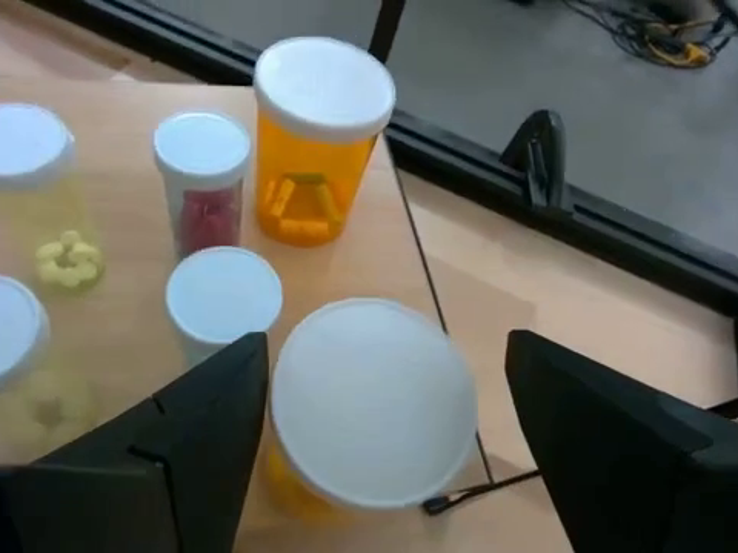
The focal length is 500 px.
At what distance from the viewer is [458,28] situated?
2116 millimetres

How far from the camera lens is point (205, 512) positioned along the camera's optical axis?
0.228 feet

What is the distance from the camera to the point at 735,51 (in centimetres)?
253.8

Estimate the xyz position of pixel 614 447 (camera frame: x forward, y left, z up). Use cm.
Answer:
(7.5, -3.6, -2.5)

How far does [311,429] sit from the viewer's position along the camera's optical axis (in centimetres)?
9.7

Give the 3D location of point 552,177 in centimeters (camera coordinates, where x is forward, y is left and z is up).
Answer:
(28.1, -10.2, 5.5)

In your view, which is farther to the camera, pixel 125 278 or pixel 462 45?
pixel 462 45

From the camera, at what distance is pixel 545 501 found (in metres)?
0.212

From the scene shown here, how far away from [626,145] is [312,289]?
2063 millimetres

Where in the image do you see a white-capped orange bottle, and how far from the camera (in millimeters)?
(363, 407), 102 millimeters

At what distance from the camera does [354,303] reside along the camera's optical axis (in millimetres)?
115

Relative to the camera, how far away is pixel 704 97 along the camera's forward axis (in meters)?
2.236

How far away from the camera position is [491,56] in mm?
2052

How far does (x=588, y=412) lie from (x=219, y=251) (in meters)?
0.085

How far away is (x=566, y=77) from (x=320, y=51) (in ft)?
7.323

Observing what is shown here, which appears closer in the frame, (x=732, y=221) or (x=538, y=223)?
(x=538, y=223)

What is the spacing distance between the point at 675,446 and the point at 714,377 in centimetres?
25.1

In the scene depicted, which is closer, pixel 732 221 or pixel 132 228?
pixel 132 228
